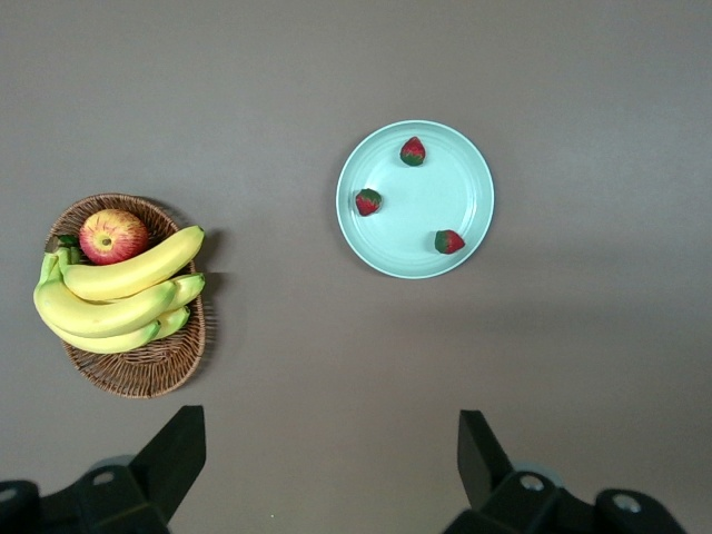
Guess how far the point at (130, 67) is from the lens. Measure in meters. A rough figure will do.
0.56
what depth is the point at (22, 45) at
Measure in meters. A rough figure will do.
0.56
Please report the distance between the lens and the point at (325, 167). Measure in meters. A rough figure will do.
0.57
